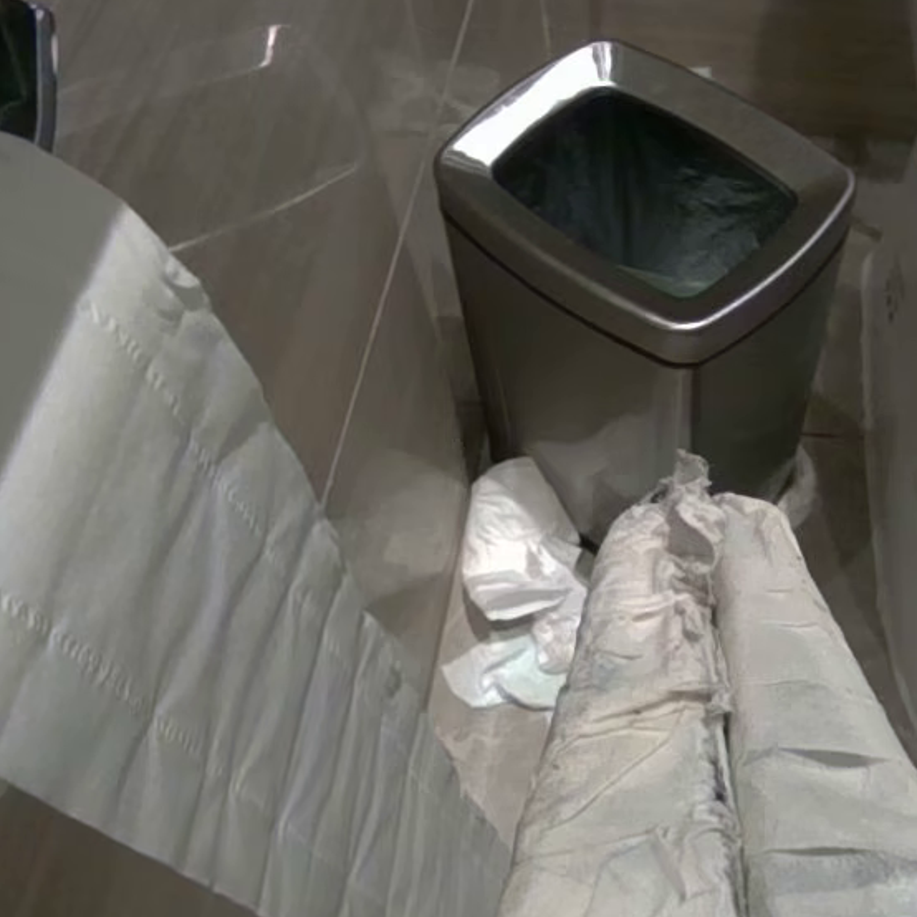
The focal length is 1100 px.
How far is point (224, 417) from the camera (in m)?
0.22
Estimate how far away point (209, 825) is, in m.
0.23
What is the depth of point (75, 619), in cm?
17.9
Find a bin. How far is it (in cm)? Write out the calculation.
Position in the image: (648, 209)
Edges: (464, 319), (843, 239)
Span in the image = sqrt((843 - 464)^2 + (319 - 239)^2) = 387 px
True span: about 24.1 cm
Distance from the camera = focal length * true span / span in the image = 1100 * 24.1 / 387 = 68.5 cm
